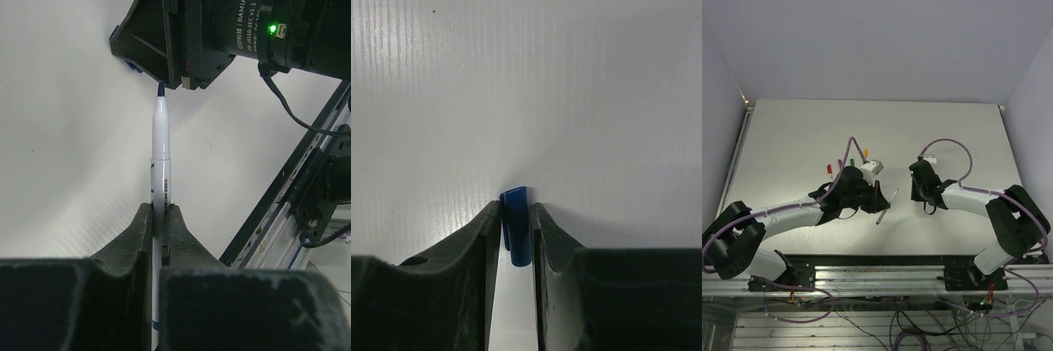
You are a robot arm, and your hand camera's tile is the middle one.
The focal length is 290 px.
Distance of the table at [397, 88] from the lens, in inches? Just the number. 6
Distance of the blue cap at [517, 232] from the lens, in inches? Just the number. 6
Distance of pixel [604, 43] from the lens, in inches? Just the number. 5
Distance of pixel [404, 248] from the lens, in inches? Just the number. 6
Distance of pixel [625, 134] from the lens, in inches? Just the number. 5
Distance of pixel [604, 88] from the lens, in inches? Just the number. 5
